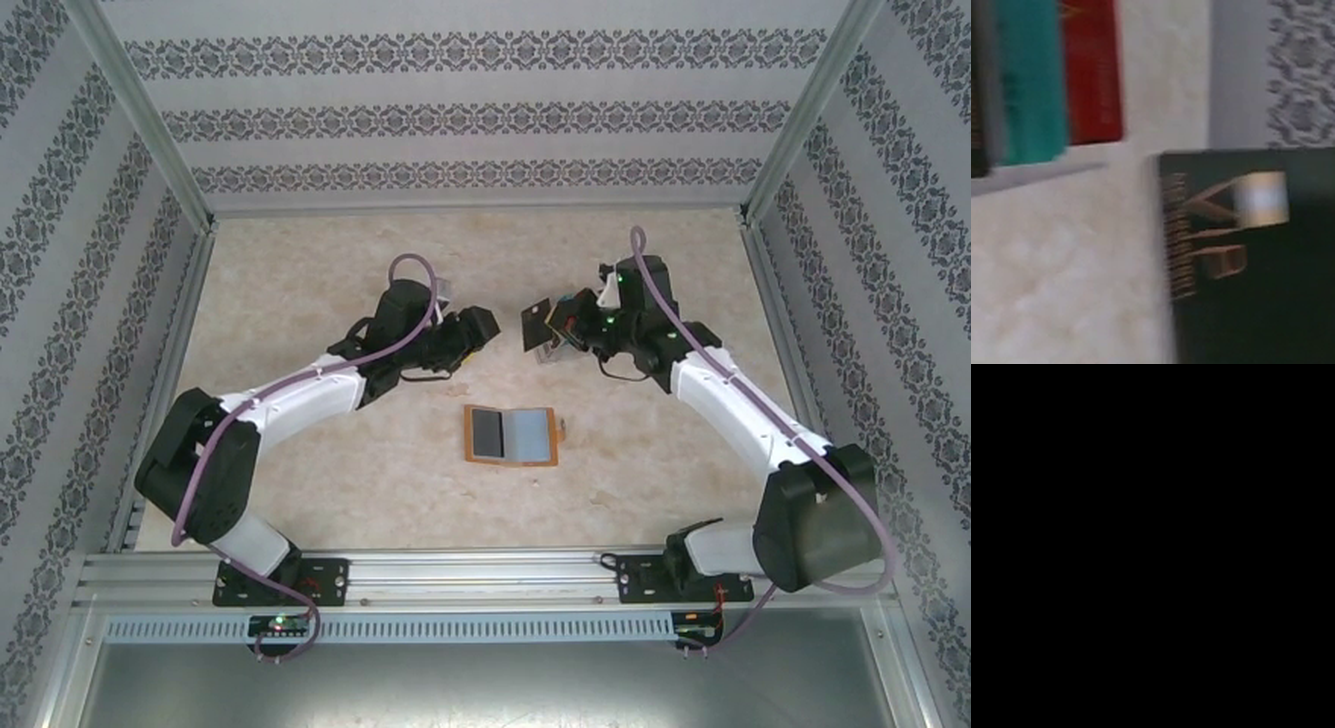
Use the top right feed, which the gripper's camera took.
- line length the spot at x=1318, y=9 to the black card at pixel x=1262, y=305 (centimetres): 59
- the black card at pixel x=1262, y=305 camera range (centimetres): 15
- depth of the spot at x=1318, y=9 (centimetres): 69
